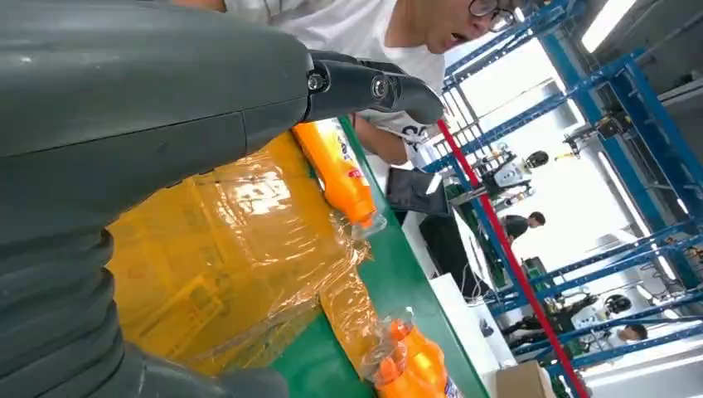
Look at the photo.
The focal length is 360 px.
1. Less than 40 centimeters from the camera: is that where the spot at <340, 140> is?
No.
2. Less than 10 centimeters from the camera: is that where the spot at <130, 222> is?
No.
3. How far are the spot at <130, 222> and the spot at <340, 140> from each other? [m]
The spot at <130, 222> and the spot at <340, 140> are 0.339 meters apart.
